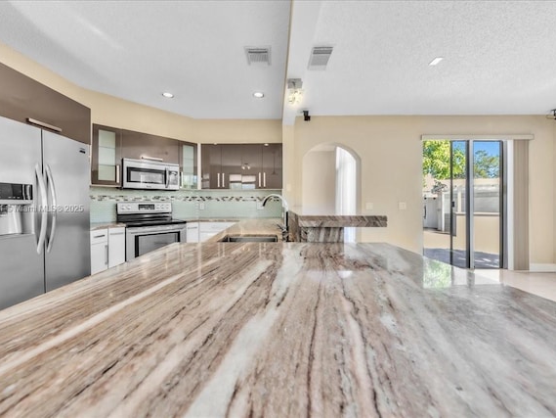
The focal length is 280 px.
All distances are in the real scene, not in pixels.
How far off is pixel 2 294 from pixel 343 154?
5.66m

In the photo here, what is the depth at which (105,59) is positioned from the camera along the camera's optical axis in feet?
8.49

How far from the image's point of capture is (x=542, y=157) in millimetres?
4400

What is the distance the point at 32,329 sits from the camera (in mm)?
463

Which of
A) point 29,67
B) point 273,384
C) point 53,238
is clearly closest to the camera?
point 273,384

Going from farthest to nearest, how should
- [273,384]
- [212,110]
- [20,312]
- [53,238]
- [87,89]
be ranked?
[212,110]
[87,89]
[53,238]
[20,312]
[273,384]

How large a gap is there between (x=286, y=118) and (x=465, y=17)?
221cm

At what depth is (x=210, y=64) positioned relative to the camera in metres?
2.70

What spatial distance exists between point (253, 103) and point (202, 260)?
125 inches

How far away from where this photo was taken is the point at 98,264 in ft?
9.71

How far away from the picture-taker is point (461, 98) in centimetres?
362

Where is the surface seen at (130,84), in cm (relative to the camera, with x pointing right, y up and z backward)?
(-171, 143, -316)

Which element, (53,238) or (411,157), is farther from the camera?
(411,157)

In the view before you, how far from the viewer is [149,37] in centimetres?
226

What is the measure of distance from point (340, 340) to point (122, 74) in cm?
345

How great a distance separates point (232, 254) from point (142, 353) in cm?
76

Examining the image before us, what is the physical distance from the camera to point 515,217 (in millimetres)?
4485

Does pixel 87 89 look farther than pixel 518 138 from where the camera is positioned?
No

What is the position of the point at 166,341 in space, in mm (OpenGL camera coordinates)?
(-171, -202, -419)

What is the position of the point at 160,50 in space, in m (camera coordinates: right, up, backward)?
(-1.05, 1.42, -2.46)

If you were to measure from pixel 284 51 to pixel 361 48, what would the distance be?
2.18 feet

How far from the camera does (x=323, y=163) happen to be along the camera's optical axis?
7.07 metres

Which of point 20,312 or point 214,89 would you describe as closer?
point 20,312
